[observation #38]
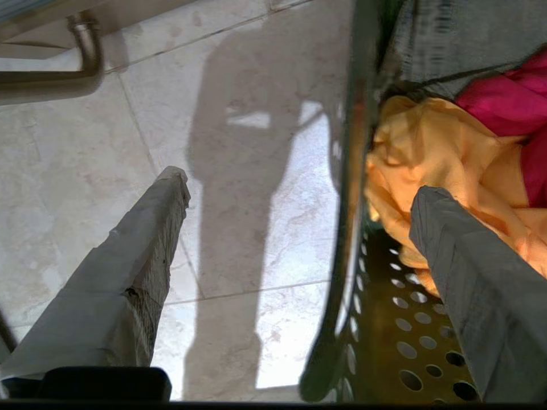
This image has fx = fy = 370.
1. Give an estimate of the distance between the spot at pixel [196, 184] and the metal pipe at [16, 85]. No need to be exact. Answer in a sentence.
The Euclidean distance from the spot at pixel [196, 184] to the metal pipe at [16, 85] measures 0.27 metres.
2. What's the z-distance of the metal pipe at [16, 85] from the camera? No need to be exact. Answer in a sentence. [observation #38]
The distance from the camera to the metal pipe at [16, 85] is 0.31 metres.
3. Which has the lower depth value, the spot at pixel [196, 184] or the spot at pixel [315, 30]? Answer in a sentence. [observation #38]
Between the spot at pixel [315, 30] and the spot at pixel [196, 184], the nearer to the camera turns out to be the spot at pixel [315, 30].
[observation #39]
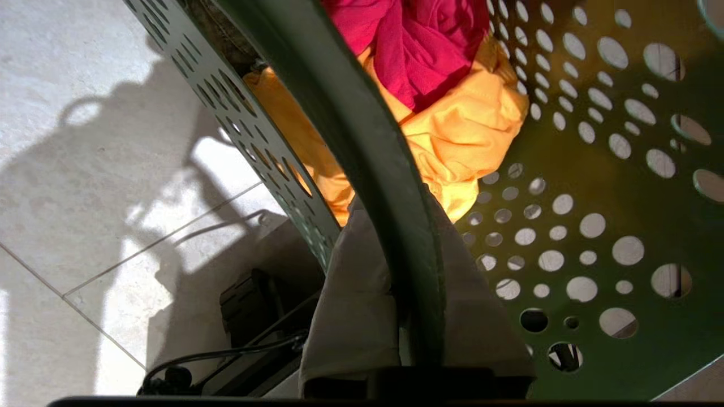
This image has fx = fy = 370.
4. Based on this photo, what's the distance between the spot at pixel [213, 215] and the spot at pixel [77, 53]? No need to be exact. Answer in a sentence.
The actual distance between the spot at pixel [213, 215] and the spot at pixel [77, 53] is close to 0.26 metres.
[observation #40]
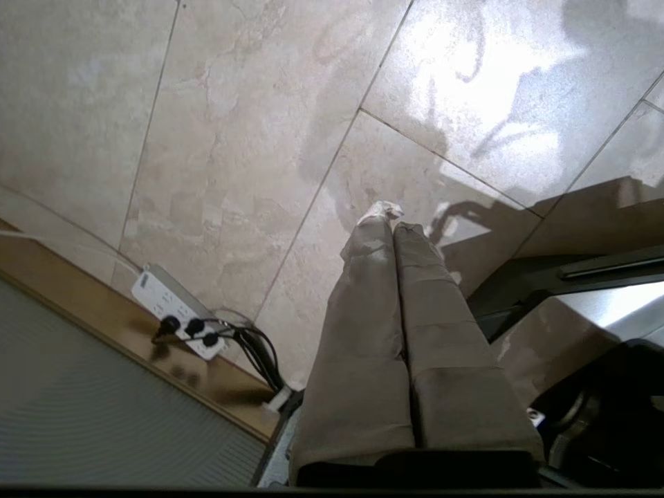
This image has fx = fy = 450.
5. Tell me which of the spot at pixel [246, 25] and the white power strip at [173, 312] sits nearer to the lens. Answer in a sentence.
Of the spot at pixel [246, 25] and the white power strip at [173, 312], the camera is closer to the spot at pixel [246, 25].
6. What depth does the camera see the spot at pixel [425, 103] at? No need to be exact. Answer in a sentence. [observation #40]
The distance from the camera to the spot at pixel [425, 103] is 0.74 metres.
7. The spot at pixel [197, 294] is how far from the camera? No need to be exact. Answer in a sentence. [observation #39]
The camera is separated from the spot at pixel [197, 294] by 0.57 metres.
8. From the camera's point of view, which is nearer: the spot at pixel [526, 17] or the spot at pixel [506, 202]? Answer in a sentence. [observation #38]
For the spot at pixel [526, 17] versus the spot at pixel [506, 202], closer to the camera is the spot at pixel [506, 202].
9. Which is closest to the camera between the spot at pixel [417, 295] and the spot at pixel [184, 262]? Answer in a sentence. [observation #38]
Out of the spot at pixel [417, 295] and the spot at pixel [184, 262], closest to the camera is the spot at pixel [417, 295].
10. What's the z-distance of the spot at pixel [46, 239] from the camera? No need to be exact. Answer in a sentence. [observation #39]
From the lens, the spot at pixel [46, 239] is about 0.49 metres away.
